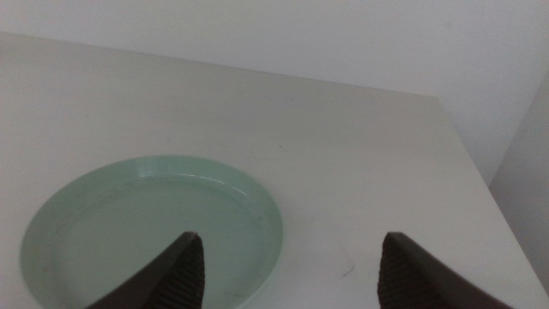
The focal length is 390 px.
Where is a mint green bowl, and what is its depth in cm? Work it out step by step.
Position in the image: (147, 227)
Endpoints: (26, 232), (282, 232)
Size in pixels = 282 - 26 = 256 px
Real size ≈ 19.2 cm
Distance from the camera = focal length · real size / size in pixels = 390 · 19.2 / 256 = 29.2 cm
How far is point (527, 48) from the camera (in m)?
0.577
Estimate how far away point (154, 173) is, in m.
0.370
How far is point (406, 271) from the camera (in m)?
0.099
